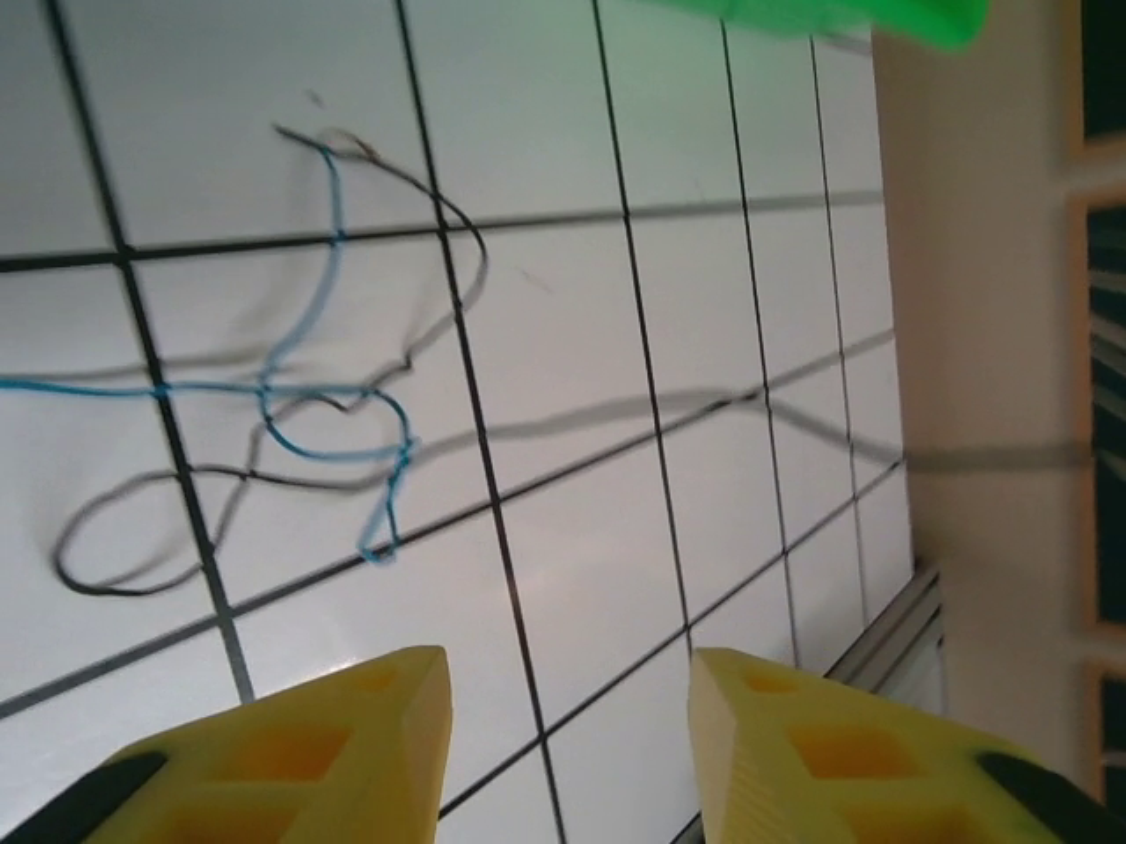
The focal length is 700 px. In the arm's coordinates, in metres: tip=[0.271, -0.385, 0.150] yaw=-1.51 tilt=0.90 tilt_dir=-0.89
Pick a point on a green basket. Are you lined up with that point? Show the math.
Green basket: pixel (947, 25)
Going straight down, the gripper lands at: (208, 552)
Gap right in the picture ≈ 0.279 m
Gap up in the picture ≈ 0.219 m
Picture right, in the arm's axes = (cos(yaw), sin(yaw)) = (cos(-1.51), sin(-1.51)) = (0.061, -0.998)
Picture up, in the arm's axes = (-sin(yaw), cos(yaw)) = (0.998, 0.061)
Move = gap right × picture right + gap up × picture up = 0.279 × (0.061, -0.998) + 0.219 × (0.998, 0.061) = (0.236, -0.265) m
Goal = tip + move = (0.271, -0.385) + (0.236, -0.265) = (0.507, -0.650) m
Distance to move = √(0.236² + (-0.265)²) = 0.355 m
Lined up (within 0.02 m)? 0.355 ≥ 0.02, so no
